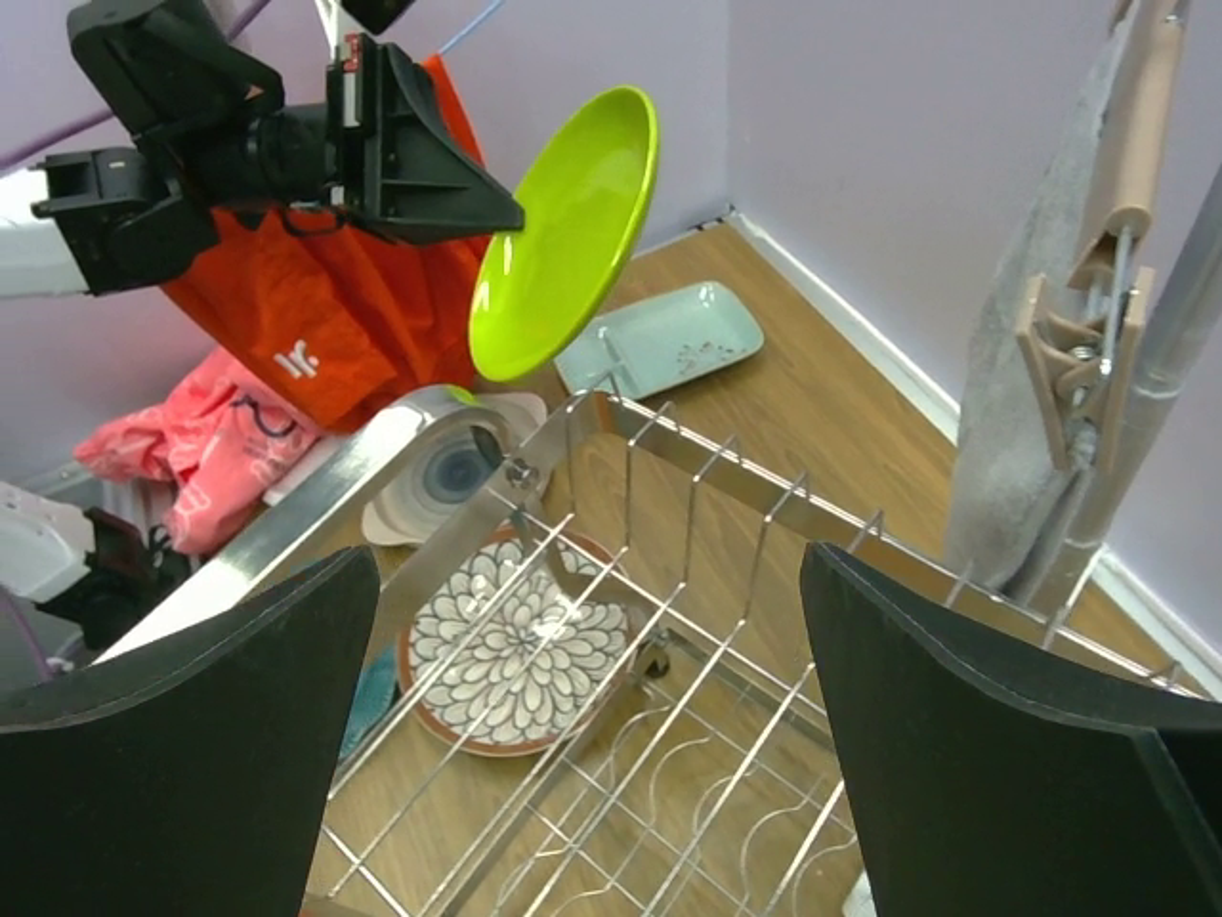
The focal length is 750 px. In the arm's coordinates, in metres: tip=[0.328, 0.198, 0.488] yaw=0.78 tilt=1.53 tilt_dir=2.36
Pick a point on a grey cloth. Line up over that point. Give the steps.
Grey cloth: pixel (1007, 491)
Spot straight below the gripper: (671, 904)
Offset right in the image ≈ 0.130 m
Offset up in the image ≈ 0.071 m
Image right, in the arm's axes = (cos(yaw), sin(yaw)) = (cos(0.78), sin(0.78)) = (0.711, 0.703)
Image up, in the arm's axes = (-sin(yaw), cos(yaw)) = (-0.703, 0.711)
Move = offset right · image right + offset up · image up = 0.130 · (0.711, 0.703) + 0.071 · (-0.703, 0.711) = (0.043, 0.142) m
Goal = tip + move = (0.328, 0.198) + (0.043, 0.142) = (0.371, 0.340) m
Length of the move = √(0.043² + 0.142²) = 0.148 m
Lined up already (within 0.02 m)? 0.148 ≥ 0.02, so no
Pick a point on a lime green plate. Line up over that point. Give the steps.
Lime green plate: pixel (545, 277)
Spot straight below the gripper: (671, 904)
Offset right in the image ≈ -0.037 m
Offset up in the image ≈ 0.223 m
Image right, in the arm's axes = (cos(yaw), sin(yaw)) = (cos(0.78), sin(0.78)) = (0.711, 0.703)
Image up, in the arm's axes = (-sin(yaw), cos(yaw)) = (-0.703, 0.711)
Move = offset right · image right + offset up · image up = -0.037 · (0.711, 0.703) + 0.223 · (-0.703, 0.711) = (-0.183, 0.133) m
Goal = tip + move = (0.328, 0.198) + (-0.183, 0.133) = (0.145, 0.331) m
Length of the move = √((-0.183)² + 0.133²) = 0.226 m
Lined up already (within 0.02 m)? 0.226 ≥ 0.02, so no
